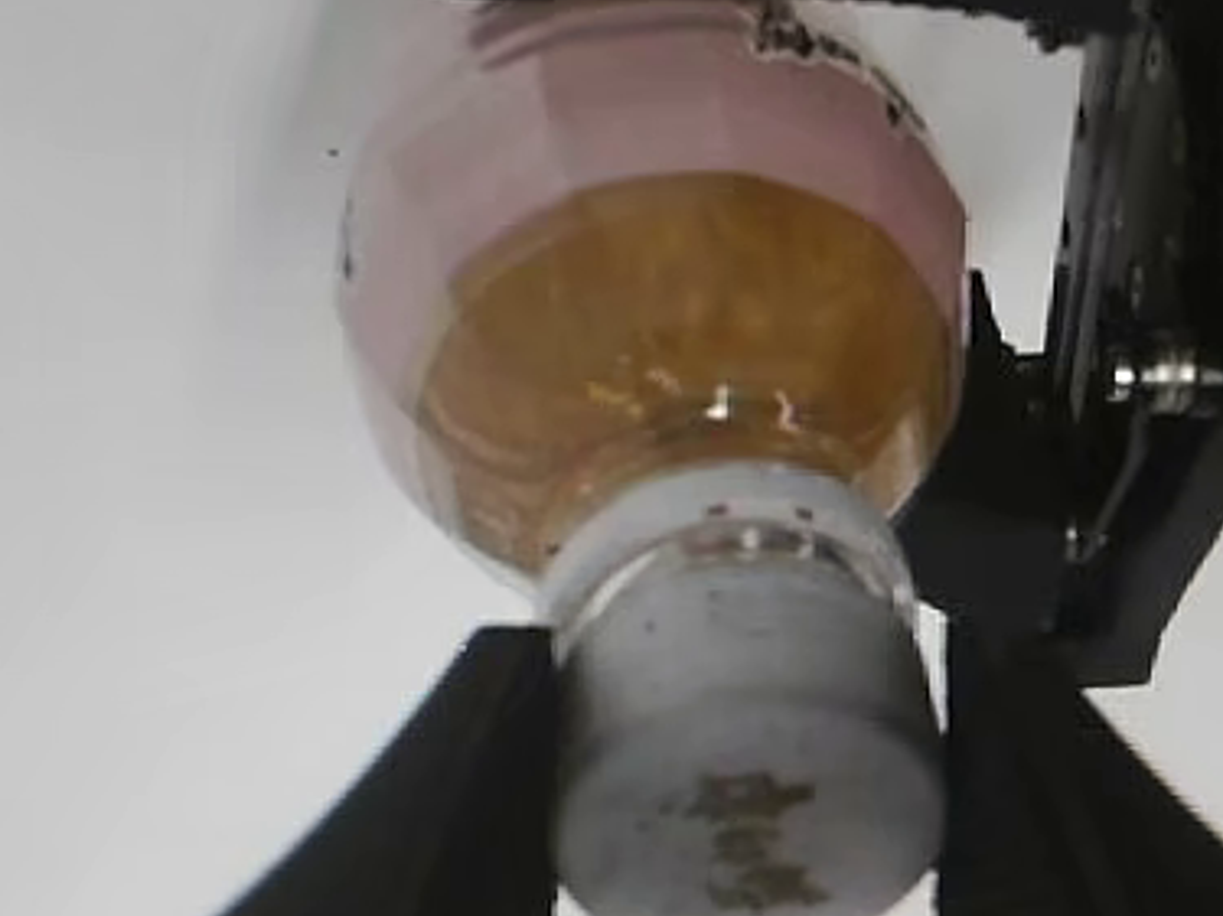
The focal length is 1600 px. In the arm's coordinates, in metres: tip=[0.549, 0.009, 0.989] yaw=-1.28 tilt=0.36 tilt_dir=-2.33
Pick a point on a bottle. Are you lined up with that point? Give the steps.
Bottle: pixel (670, 321)
Where the gripper would land: (755, 758)
Error right in the picture ≈ -0.002 m
Error up in the picture ≈ 0.018 m
Picture right, in the arm's axes = (cos(yaw), sin(yaw)) = (cos(-1.28), sin(-1.28)) = (0.287, -0.958)
Picture up, in the arm's axes = (-sin(yaw), cos(yaw)) = (0.958, 0.287)
Move = error right × picture right + error up × picture up = -0.002 × (0.287, -0.958) + 0.018 × (0.958, 0.287) = (0.017, 0.007) m
Target = tip + move = (0.549, 0.009) + (0.017, 0.007) = (0.566, 0.016) m
Distance to move = √(0.017² + 0.007²) = 0.018 m
Lined up (within 0.02 m)? 0.018 < 0.02, so yes
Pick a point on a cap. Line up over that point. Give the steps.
Cap: pixel (748, 810)
Where the gripper would land: (755, 758)
Error right in the picture ≈ -0.003 m
Error up in the picture ≈ 0.009 m (measured parallel to the ground, though from here the point appears below the landing spot)
Picture right, in the arm's axes = (cos(yaw), sin(yaw)) = (cos(-1.28), sin(-1.28)) = (0.287, -0.958)
Picture up, in the arm's axes = (-sin(yaw), cos(yaw)) = (0.958, 0.287)
Move = error right × picture right + error up × picture up = -0.003 × (0.287, -0.958) + 0.009 × (0.958, 0.287) = (0.008, 0.005) m
Target = tip + move = (0.549, 0.009) + (0.008, 0.005) = (0.557, 0.014) m
Distance to move = √(0.008² + 0.005²) = 0.009 m
Lined up before moving (within 0.02 m)? 0.009 < 0.02, so yes
